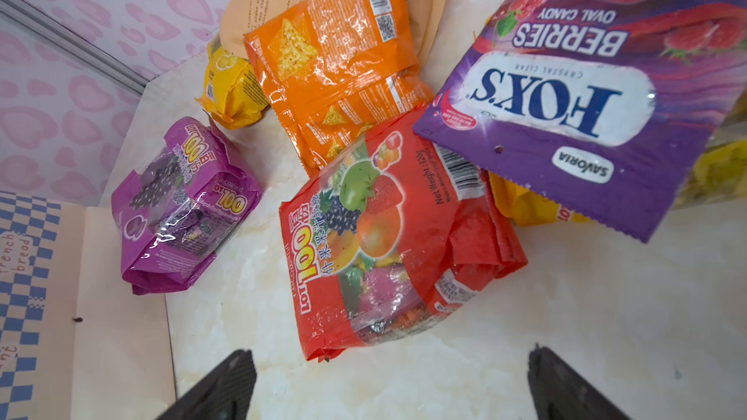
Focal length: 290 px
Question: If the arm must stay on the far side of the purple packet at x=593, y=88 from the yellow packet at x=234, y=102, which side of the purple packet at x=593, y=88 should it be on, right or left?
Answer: right

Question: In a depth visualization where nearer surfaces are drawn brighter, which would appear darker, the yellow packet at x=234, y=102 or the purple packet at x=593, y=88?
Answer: the yellow packet

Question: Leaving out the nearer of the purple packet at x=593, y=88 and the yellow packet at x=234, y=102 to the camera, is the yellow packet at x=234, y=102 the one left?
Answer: yes

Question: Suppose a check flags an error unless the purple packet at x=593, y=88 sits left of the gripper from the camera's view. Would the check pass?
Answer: no

